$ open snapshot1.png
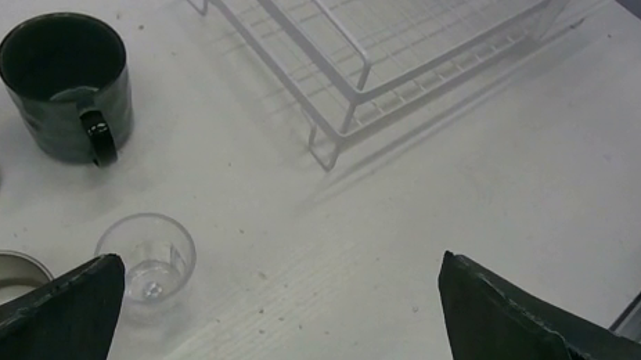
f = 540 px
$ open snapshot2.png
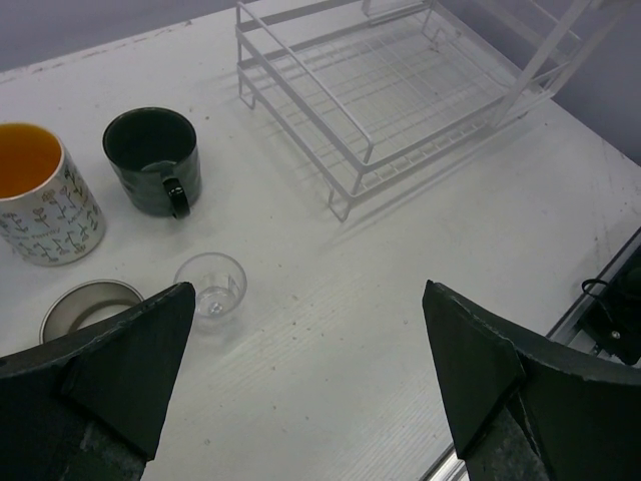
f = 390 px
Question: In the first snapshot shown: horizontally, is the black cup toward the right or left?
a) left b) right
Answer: a)

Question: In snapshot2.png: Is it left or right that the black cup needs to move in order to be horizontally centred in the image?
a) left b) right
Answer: b)

